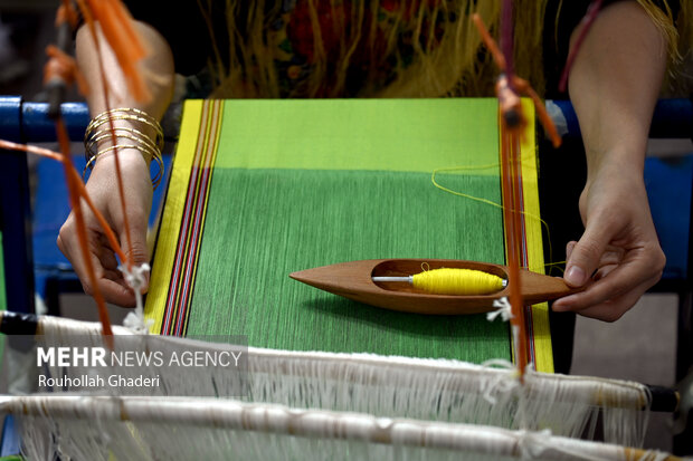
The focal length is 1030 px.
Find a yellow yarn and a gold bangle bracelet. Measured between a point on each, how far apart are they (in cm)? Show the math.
Yellow yarn: at (457, 281), depth ≈ 86.9 cm
Gold bangle bracelet: at (124, 133), depth ≈ 96.2 cm
Difference in the image plane ≈ 32.9 cm
Depth difference = 96.2 - 86.9 = 9.3 cm
Total distance = sqrt(difference in the image plane^2 + depth difference^2) = sqrt(32.9^2 + 9.3^2) = 34.2 cm
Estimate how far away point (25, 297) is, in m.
1.129
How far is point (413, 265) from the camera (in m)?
0.911
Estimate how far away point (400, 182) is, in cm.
98.7
